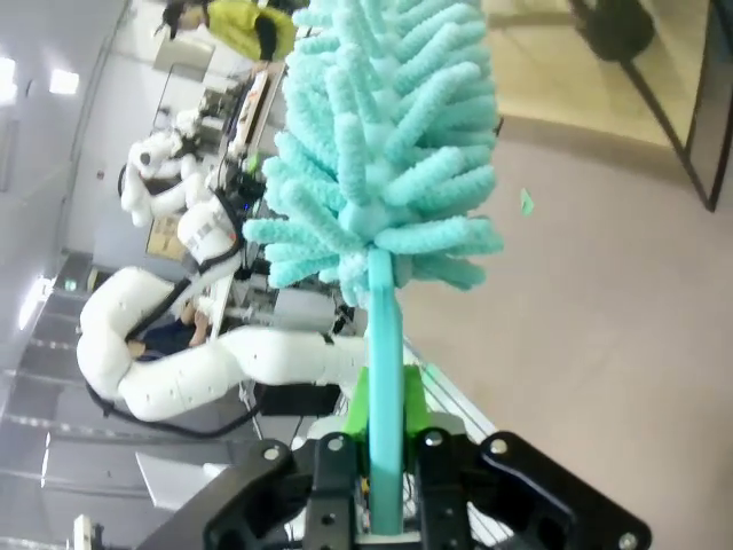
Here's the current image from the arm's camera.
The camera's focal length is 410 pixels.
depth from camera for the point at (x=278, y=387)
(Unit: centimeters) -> 223.6 cm
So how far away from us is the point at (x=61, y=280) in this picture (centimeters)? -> 427.8 cm
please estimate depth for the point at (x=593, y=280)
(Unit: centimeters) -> 47.3 cm
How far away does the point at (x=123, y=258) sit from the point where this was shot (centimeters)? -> 513.2 cm
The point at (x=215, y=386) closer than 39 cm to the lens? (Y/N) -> N
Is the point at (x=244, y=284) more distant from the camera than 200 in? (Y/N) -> N
